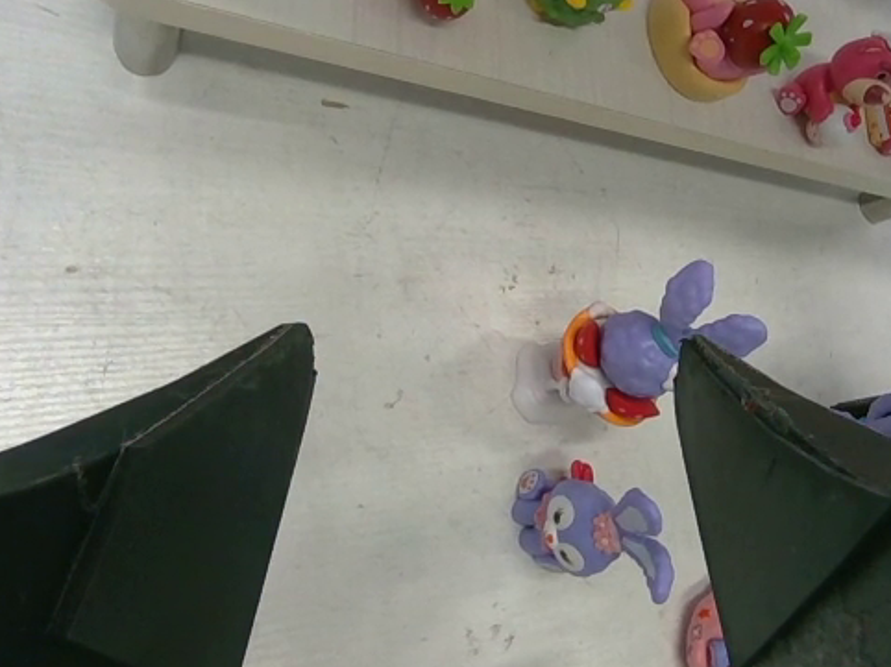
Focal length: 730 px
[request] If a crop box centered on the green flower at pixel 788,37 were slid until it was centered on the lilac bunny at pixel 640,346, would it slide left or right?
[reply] left
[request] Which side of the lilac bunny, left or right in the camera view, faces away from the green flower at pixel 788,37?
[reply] left
